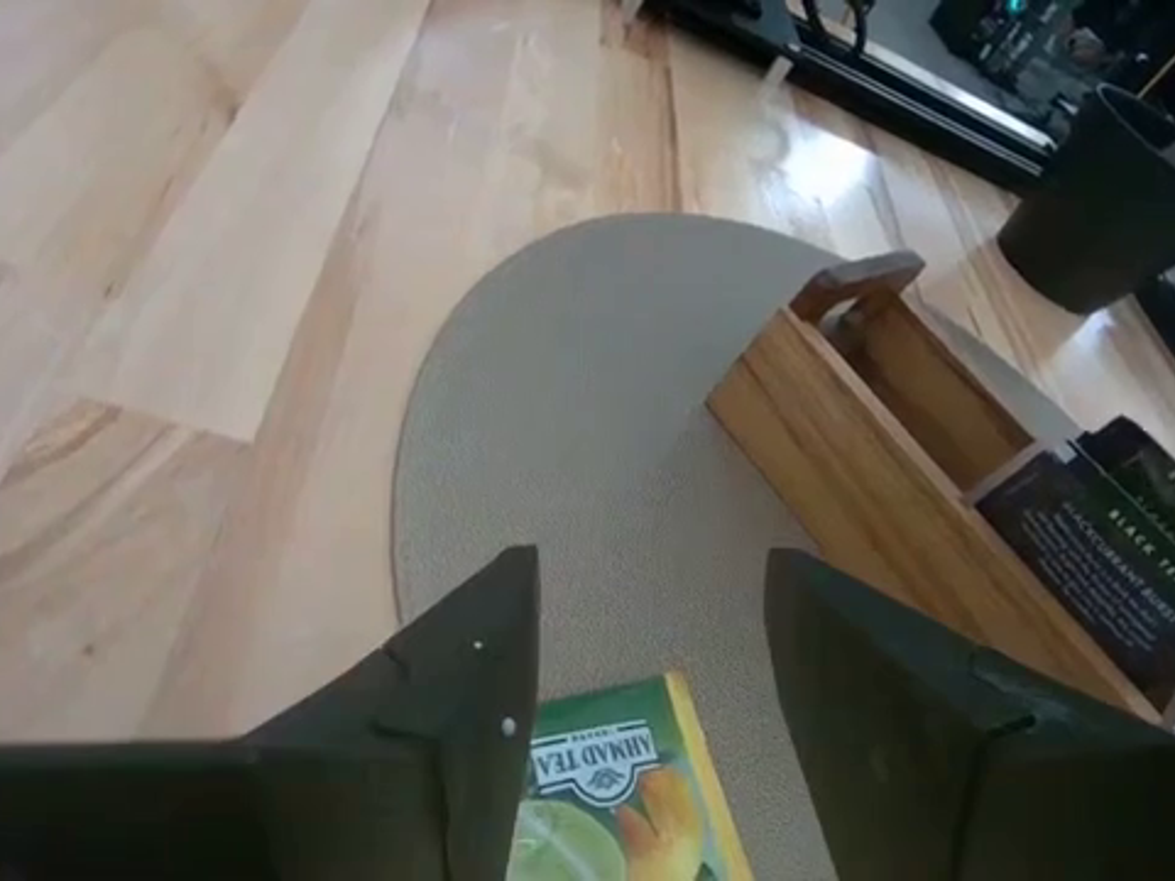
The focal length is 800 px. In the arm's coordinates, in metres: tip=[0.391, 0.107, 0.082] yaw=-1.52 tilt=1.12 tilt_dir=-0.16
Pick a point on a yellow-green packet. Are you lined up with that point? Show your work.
Yellow-green packet: at (600, 796)
Going straight down, the gripper lands at: (466, 792)
Error right in the image ~ 0.029 m
Error up in the image ~ 0.000 m
Image right, in the arm's axes = (cos(yaw), sin(yaw)) = (cos(-1.52), sin(-1.52)) = (0.051, -0.999)
Image up, in the arm's axes = (-sin(yaw), cos(yaw)) = (0.999, 0.051)
Move = error right * image right + error up * image up = 0.029 * (0.051, -0.999) + 0.000 * (0.999, 0.051) = (0.001, -0.029) m
Goal = tip + move = (0.391, 0.107) + (0.001, -0.029) = (0.392, 0.078) m
Distance to move = sqrt(0.001**2 + (-0.029)**2) = 0.029 m
Lined up (within 0.02 m)? 0.029 >= 0.02, so no
